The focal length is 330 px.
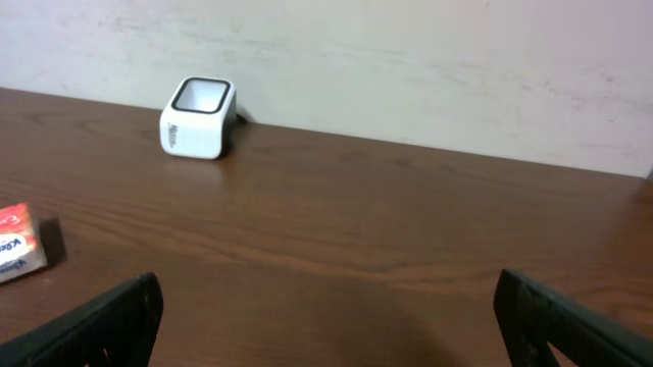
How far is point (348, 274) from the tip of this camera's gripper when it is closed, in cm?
23.7

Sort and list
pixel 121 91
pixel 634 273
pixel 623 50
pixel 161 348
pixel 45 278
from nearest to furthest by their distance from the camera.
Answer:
pixel 161 348
pixel 45 278
pixel 634 273
pixel 623 50
pixel 121 91

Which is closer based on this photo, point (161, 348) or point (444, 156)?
point (161, 348)

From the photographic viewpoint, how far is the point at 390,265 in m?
0.341

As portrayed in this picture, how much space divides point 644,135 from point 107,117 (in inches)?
36.62

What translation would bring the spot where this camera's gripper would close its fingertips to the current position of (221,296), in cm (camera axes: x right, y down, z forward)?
(-8.8, 6.5, 19.3)

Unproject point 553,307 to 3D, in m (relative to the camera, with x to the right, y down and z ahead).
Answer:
(0.051, 0.028, 0.073)

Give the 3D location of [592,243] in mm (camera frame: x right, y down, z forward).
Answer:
(338, 77, 412)

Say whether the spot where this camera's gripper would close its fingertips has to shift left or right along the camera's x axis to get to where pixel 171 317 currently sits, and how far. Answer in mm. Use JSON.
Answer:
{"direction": "left", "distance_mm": 122}

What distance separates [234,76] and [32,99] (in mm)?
382

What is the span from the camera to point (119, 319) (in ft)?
0.245

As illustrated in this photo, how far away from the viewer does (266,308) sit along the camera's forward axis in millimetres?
282

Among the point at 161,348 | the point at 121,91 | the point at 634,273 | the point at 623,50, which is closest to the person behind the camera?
the point at 161,348

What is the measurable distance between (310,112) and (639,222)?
525 mm

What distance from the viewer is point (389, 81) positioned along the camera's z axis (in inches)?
22.00

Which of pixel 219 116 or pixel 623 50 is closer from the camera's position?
pixel 219 116

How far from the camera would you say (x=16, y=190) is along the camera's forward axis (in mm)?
379

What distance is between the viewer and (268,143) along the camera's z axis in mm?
552

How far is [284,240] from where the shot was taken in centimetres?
35.8

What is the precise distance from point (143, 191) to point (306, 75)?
0.318 metres

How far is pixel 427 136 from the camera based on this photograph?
23.69 inches

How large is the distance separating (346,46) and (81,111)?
0.480 metres

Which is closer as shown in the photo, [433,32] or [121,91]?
[433,32]

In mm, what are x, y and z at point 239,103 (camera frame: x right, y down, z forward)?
(-154, -143, 603)

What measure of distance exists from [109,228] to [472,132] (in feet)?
1.857

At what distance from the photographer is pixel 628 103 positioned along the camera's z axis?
546 millimetres

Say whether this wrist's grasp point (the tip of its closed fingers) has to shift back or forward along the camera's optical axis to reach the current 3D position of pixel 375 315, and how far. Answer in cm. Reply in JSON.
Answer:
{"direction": "forward", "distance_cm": 19.2}
